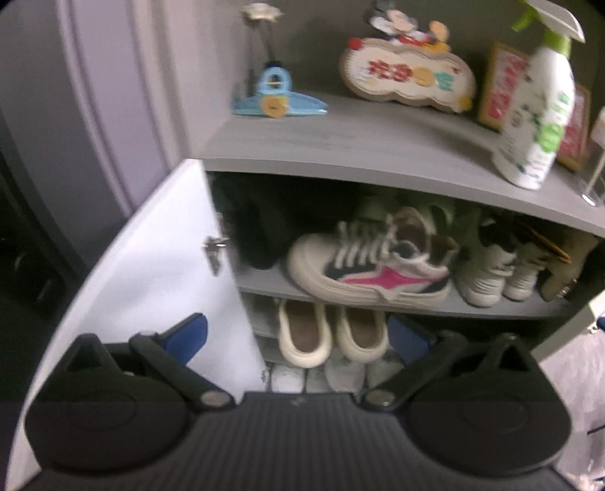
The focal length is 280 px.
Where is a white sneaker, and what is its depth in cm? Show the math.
Location: (305, 334)
Edge pixels: (278, 333), (331, 334)
Span in pixels = √((331 − 278)² + (334 − 333)²) = 53 px
True span ≈ 10.2 cm
Depth = focal length × true span ÷ span in pixels = 280 × 10.2 ÷ 53 = 53.9 cm
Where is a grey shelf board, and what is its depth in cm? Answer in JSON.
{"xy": [387, 144], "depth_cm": 27.6}
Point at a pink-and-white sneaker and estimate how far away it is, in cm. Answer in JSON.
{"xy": [393, 264], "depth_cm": 35.5}
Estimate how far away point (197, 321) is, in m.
0.123
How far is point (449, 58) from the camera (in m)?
0.320
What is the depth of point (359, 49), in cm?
33.6
